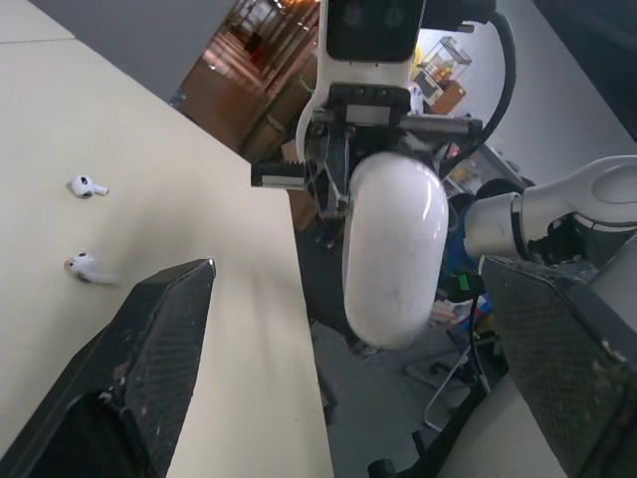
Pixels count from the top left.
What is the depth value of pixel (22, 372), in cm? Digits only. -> 18.6
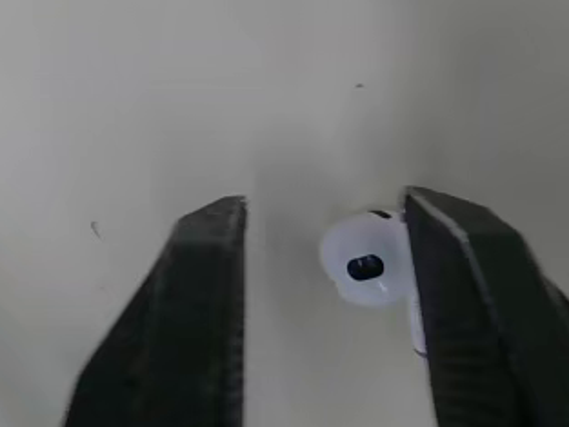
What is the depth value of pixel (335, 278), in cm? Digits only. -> 12.3
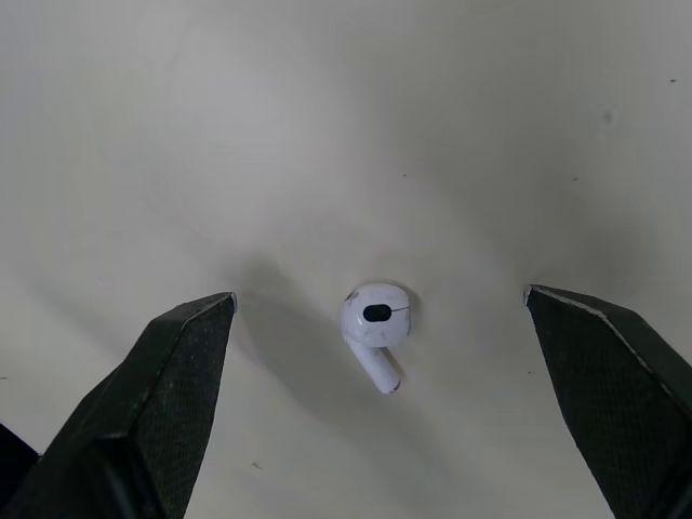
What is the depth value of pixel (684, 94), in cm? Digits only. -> 8.9
